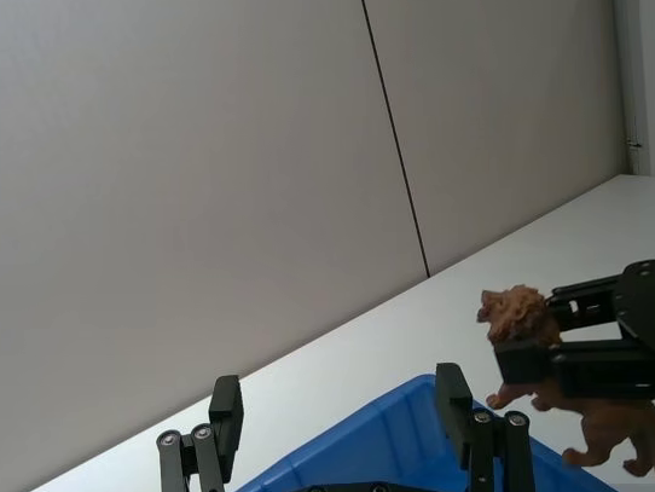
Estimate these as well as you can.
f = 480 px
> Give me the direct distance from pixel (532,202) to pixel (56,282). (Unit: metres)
0.646 m
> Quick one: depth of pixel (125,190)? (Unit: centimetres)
46.4 cm
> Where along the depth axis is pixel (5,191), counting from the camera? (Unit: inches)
16.4 in
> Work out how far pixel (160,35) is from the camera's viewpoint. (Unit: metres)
0.452 m
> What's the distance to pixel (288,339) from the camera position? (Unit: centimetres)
58.3 cm
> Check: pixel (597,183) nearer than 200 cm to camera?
yes
